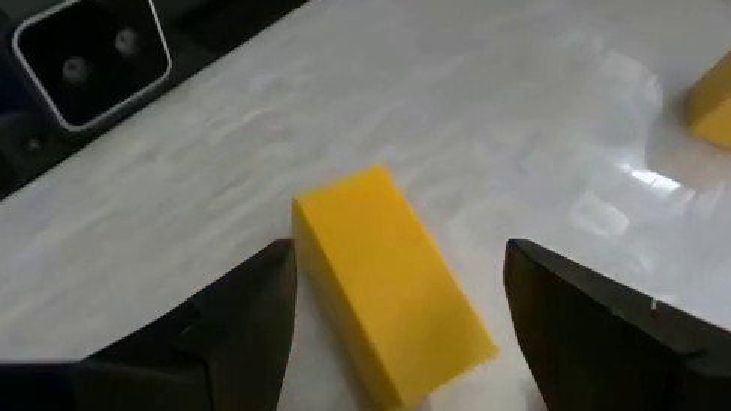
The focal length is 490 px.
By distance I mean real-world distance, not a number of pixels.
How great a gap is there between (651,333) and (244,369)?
5.7 cm

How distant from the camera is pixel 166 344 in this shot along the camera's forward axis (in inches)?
2.47

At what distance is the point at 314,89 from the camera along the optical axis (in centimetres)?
19.2

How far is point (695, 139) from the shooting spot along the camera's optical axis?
208mm

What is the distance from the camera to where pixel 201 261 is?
0.155 m

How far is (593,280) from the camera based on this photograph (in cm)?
8.5

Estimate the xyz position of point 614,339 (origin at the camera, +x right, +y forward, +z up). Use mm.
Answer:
(35, 70, -19)

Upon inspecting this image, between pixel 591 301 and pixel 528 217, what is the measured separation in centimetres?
10.7

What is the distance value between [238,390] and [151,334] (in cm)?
1.6

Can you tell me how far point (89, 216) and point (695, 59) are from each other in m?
0.267

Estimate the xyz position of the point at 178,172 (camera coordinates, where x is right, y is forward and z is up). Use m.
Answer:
(-0.065, 0.168, 0.012)

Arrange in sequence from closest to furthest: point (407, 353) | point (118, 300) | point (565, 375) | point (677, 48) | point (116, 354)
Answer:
point (116, 354), point (565, 375), point (407, 353), point (118, 300), point (677, 48)

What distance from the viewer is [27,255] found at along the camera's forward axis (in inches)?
5.82

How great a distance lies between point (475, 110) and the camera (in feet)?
0.652

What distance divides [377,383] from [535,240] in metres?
0.082

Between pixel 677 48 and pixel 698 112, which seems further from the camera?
pixel 677 48

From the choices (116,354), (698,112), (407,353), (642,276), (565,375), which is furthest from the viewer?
(698,112)

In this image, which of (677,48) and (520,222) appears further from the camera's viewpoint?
(677,48)

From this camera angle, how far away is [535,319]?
9.2 cm

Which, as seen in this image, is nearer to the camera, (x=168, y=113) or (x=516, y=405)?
(x=516, y=405)

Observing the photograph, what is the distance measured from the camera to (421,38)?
214 mm

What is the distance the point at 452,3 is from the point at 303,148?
0.357ft

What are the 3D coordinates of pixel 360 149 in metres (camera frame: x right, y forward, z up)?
(-0.002, 0.183, 0.021)
